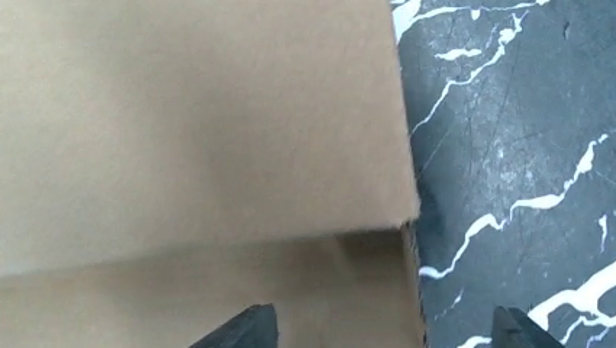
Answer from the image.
[INFO] depth reading for the surface at 193,315: 19 centimeters
[INFO] the surface at 496,67 to the surface at 532,192 dist: 4 centimeters
[INFO] camera range to the surface at 532,192: 18 centimeters
[INFO] the surface at 541,283 distance from viewpoint: 19 centimeters
[INFO] the surface at 496,67 or the surface at 207,239 nearer camera: the surface at 207,239
[INFO] the surface at 338,255 camera distance: 18 centimeters
